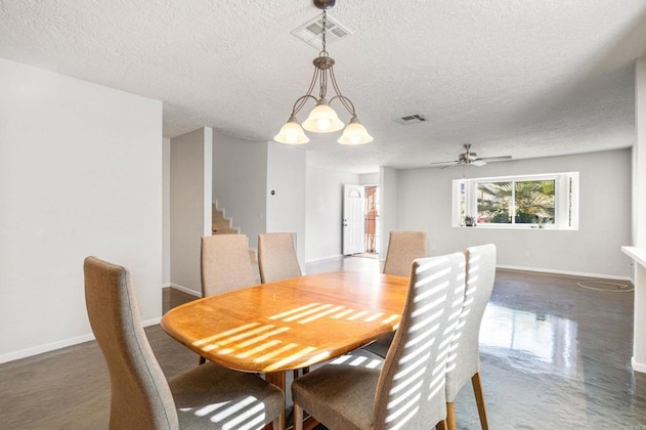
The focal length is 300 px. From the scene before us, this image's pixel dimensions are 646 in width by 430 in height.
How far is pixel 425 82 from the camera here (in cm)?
281

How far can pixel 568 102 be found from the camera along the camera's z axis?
10.8 feet

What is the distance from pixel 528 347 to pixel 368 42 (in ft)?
9.69

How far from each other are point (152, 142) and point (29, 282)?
1.65 m

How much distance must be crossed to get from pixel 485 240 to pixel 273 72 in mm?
6242

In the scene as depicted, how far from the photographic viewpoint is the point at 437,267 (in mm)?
974

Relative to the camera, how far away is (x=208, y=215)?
416 cm

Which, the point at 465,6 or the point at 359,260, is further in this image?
the point at 359,260

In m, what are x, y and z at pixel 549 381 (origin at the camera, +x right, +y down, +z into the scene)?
(1.64, 1.21, 2.22)

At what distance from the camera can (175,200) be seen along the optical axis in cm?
467

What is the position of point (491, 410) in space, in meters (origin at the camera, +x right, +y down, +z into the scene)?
(1.05, 1.21, 1.89)

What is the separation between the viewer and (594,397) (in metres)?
2.02

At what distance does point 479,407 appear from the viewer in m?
1.59

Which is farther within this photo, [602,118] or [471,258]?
[602,118]

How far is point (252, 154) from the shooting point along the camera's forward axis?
5.36 metres

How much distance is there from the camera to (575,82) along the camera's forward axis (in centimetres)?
281

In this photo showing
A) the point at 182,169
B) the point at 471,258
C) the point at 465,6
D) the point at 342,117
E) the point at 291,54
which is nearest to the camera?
the point at 471,258

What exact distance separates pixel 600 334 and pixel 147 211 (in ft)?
15.8

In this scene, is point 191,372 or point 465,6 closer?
point 191,372

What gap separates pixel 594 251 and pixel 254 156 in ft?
21.6

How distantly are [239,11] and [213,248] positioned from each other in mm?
1540

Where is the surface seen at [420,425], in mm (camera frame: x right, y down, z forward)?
(351, 761, 1101)

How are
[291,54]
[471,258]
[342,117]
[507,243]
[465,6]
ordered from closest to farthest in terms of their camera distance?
[471,258] → [465,6] → [291,54] → [342,117] → [507,243]
